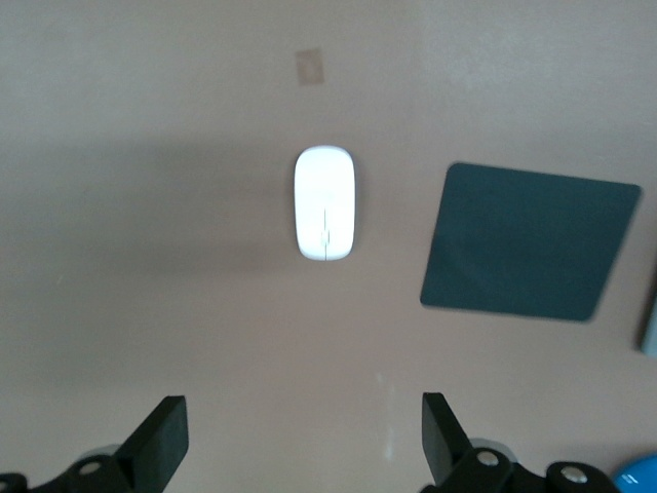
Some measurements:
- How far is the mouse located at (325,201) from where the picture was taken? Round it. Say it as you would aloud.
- fifteen inches
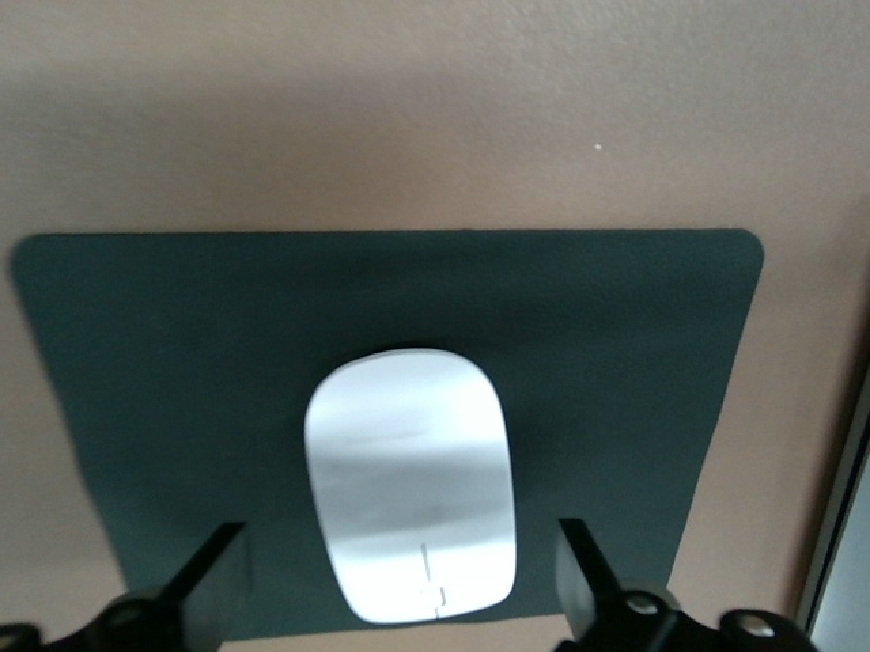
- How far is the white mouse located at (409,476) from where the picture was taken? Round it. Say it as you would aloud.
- six inches
